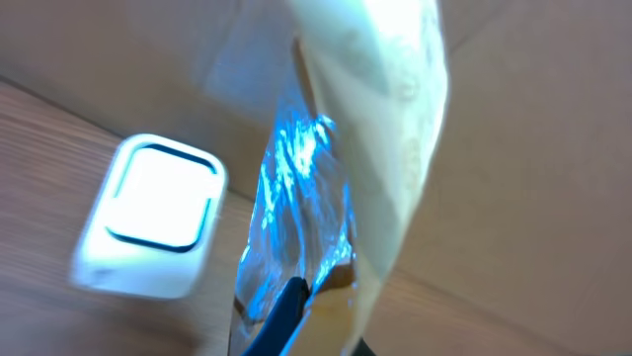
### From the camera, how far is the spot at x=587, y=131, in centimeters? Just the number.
24.4

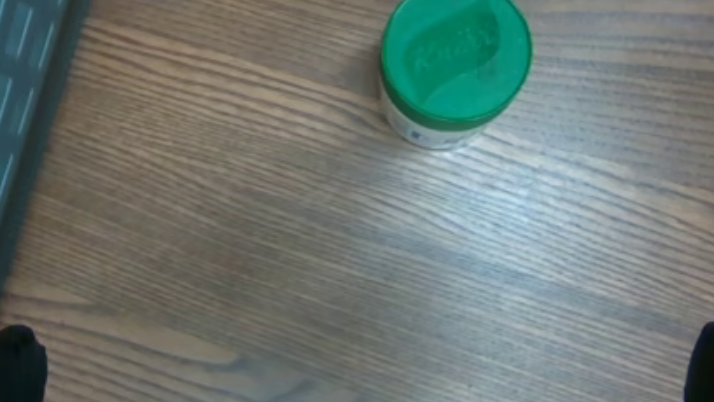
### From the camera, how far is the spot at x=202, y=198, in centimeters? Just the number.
33.0

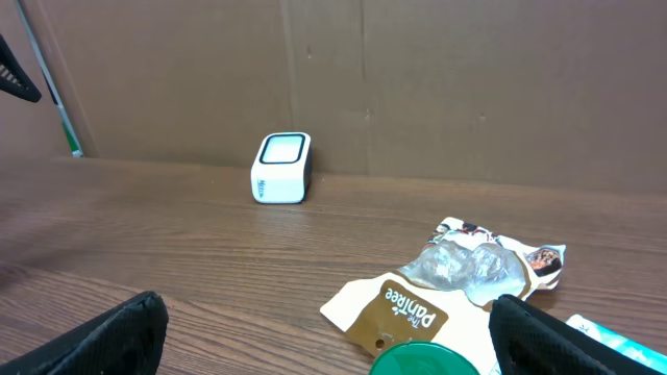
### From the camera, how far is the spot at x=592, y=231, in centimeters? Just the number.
42.7

